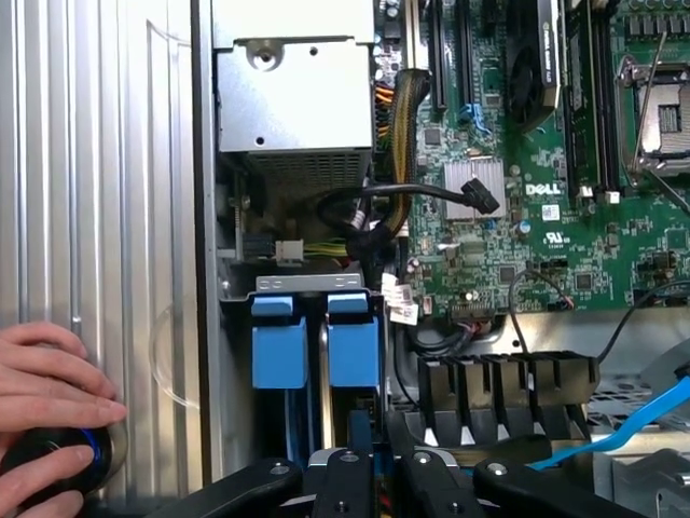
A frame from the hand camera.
Between the disk at column 354, row 343 and the ribbed case wall at column 109, row 161, the one more in the foreground is the disk.
The segment joining the surface at column 194, row 94 and the ribbed case wall at column 109, row 161 has a length of 223 mm.
The depth of the surface at column 291, row 101 is 176 mm.
Measured point to point, the silver power-supply box at column 297, row 92 and the disk at column 354, row 343 are 108 mm apart.
The camera sees the silver power-supply box at column 297, row 92 at a depth of 176 mm.
